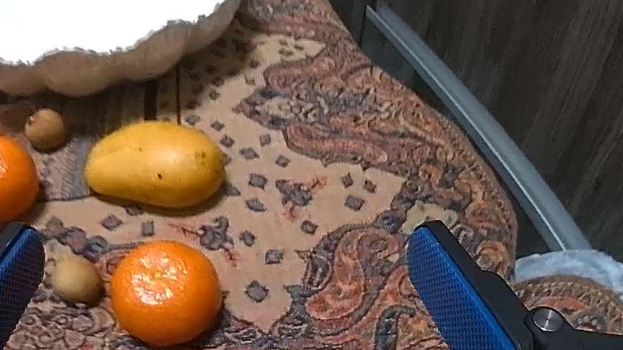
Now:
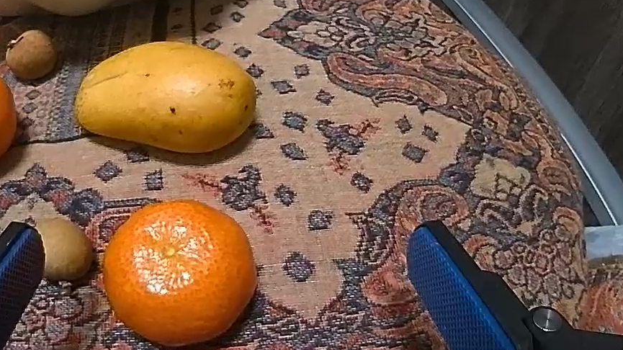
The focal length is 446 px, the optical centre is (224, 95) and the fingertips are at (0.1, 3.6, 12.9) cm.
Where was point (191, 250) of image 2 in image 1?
[172, 274]
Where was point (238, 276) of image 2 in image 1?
[206, 293]
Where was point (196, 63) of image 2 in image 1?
[179, 139]
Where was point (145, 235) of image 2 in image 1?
[140, 264]
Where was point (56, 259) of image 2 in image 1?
[72, 285]
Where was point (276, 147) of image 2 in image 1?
[241, 202]
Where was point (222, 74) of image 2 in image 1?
[198, 147]
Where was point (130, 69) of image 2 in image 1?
[128, 144]
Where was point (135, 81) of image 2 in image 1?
[132, 153]
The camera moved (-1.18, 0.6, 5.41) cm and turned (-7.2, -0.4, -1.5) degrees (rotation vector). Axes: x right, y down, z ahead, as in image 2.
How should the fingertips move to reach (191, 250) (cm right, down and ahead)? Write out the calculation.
Same point in image 1: (172, 274)
Lens distortion: too large to triangulate
Depth by eye ≈ 11.6 cm
Right of the camera ≈ -0.9 cm
Down from the camera ≈ 4.2 cm
From the fingertips = (right, down, depth) - fingertips = (-0.9, 4.2, 11.6) - (0.1, 3.6, 12.9) = (-1.0, 0.6, -1.3) cm
Between the fingers? yes
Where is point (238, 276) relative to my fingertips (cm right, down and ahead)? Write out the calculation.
Same point in image 1: (206, 293)
Lens distortion: too large to triangulate
Depth by eye ≈ 11.5 cm
Right of the camera ≈ 0.4 cm
Down from the camera ≈ 5.0 cm
From the fingertips = (right, down, depth) - fingertips = (0.4, 5.0, 11.5) - (0.1, 3.6, 12.9) = (0.3, 1.4, -1.4) cm
Between the fingers? yes
